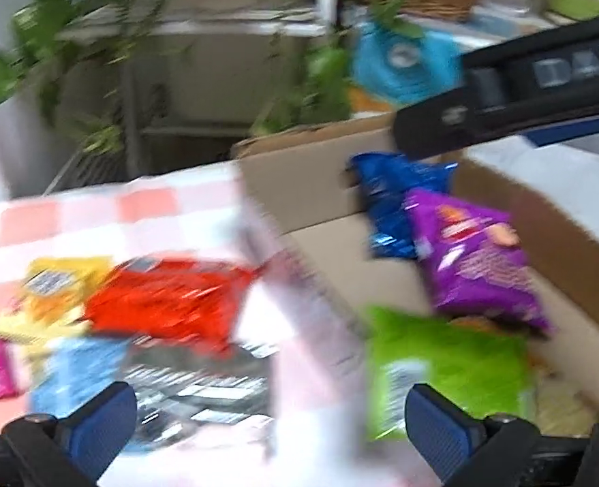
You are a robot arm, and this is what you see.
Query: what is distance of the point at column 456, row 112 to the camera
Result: approximately 5.7 in
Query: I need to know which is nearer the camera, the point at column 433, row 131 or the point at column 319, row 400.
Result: the point at column 433, row 131
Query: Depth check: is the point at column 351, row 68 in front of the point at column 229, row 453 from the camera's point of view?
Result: no
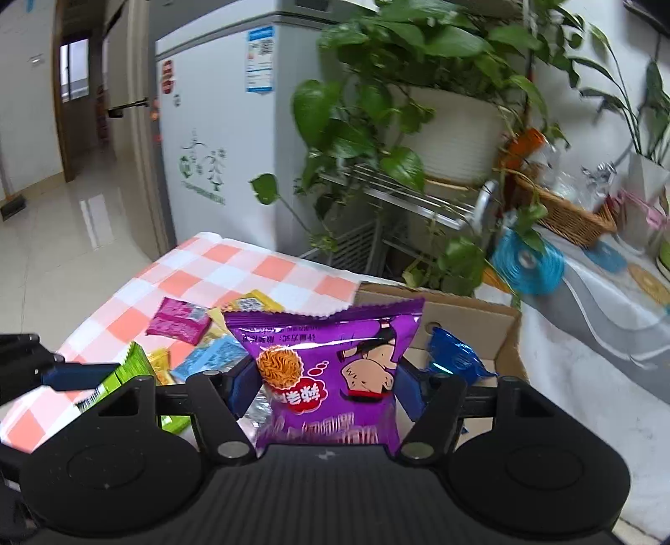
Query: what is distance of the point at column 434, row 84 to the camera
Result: approximately 12.2 in
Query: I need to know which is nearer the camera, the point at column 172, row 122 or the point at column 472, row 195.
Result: the point at column 472, row 195
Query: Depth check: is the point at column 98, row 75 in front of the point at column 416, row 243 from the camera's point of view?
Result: no
